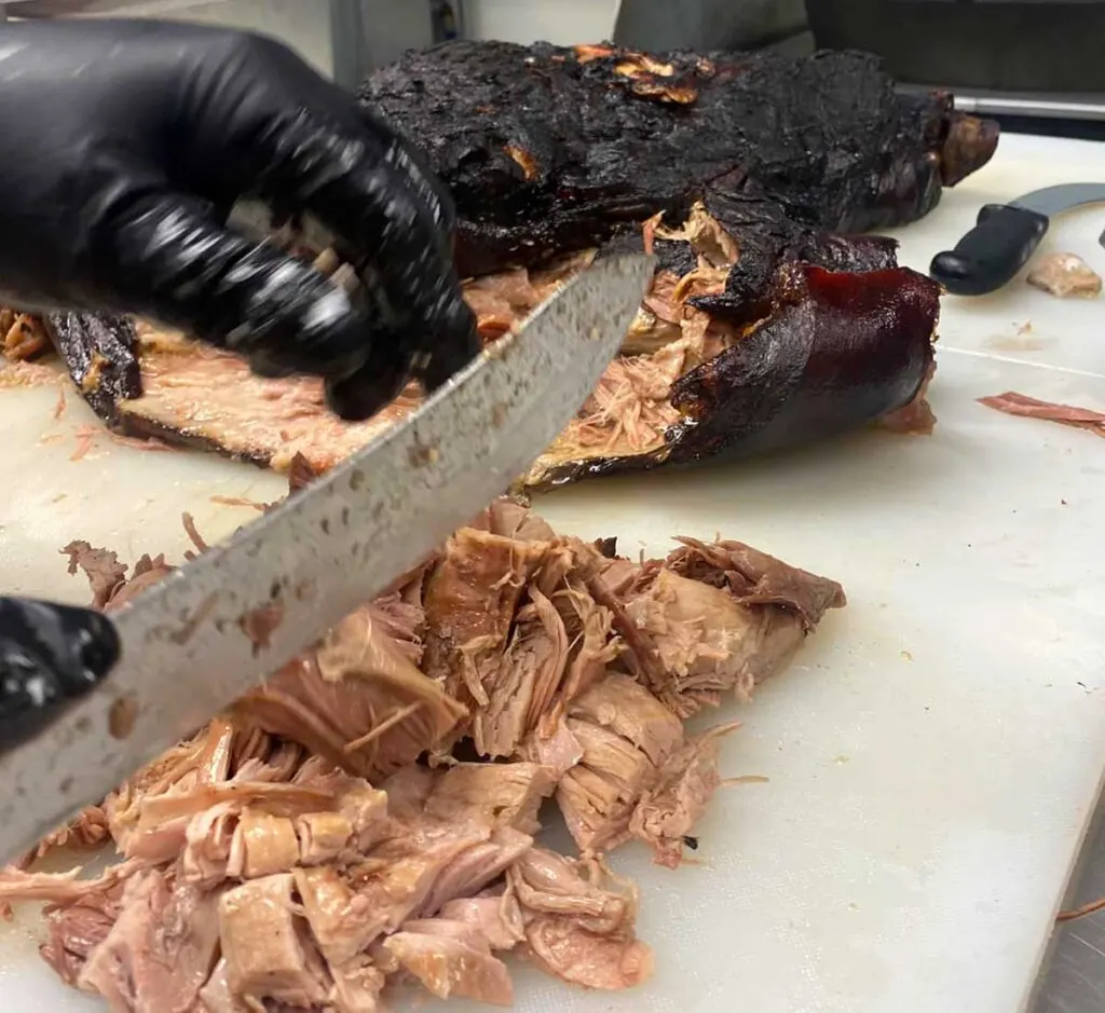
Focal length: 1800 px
Report the depth value at the chopped meat piece at pixel (355, 701). -> ~76.1 cm
Give me the depth of the black knife handle at pixel (991, 249). -> ~111.9 cm
The crumb on cutting board at pixel (1065, 276) is how far from the camera? -> ~113.5 cm
What's farther from the viewpoint: the point at (324, 731) or the barbecue meat at pixel (609, 188)? -> The barbecue meat at pixel (609, 188)
